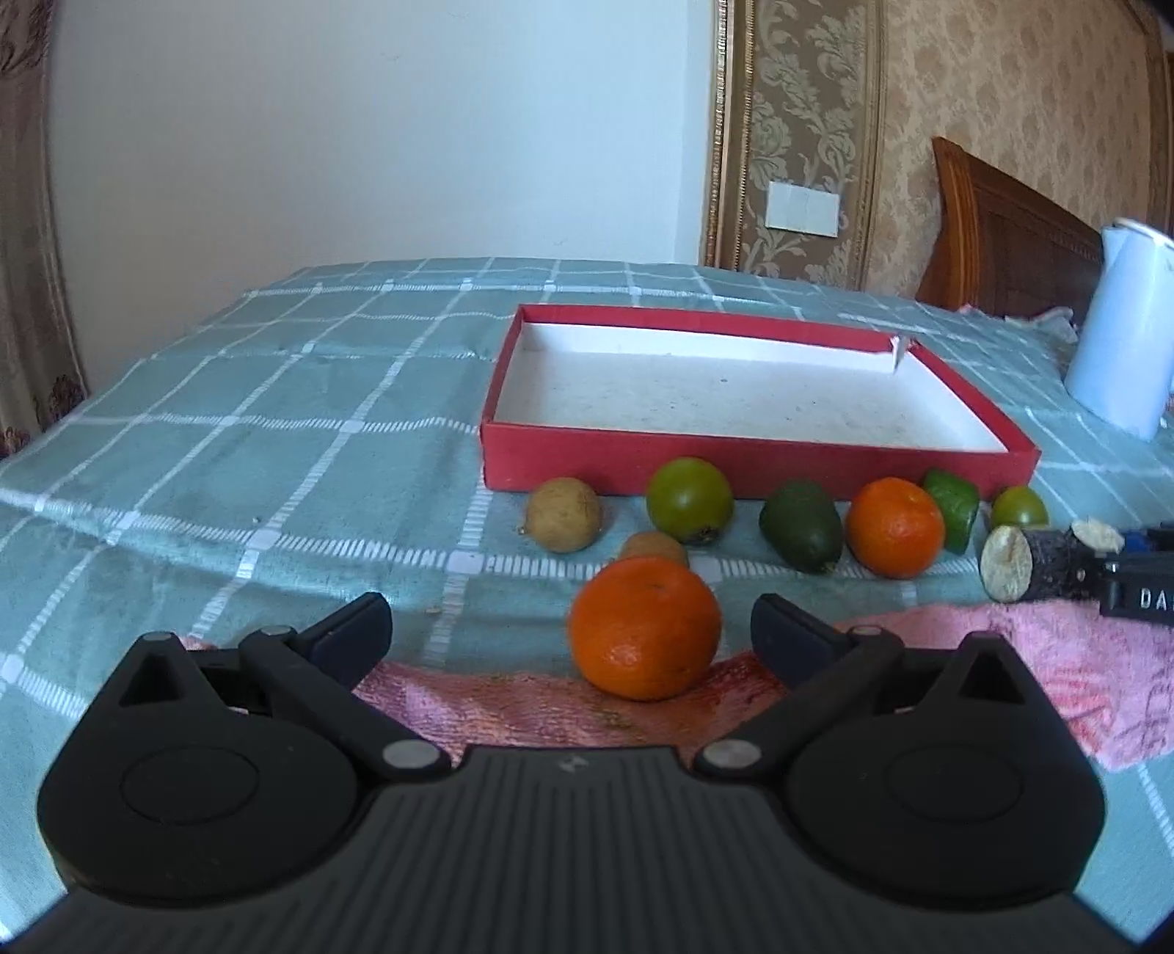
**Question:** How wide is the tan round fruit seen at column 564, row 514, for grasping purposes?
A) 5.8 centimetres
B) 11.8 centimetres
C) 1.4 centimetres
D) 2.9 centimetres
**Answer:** D

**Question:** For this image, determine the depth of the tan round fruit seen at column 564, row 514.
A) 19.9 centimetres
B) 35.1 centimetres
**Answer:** A

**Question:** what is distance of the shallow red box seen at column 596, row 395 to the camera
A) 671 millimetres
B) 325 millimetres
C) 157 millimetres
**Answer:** B

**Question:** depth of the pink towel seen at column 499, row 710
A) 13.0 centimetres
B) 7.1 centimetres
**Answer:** A

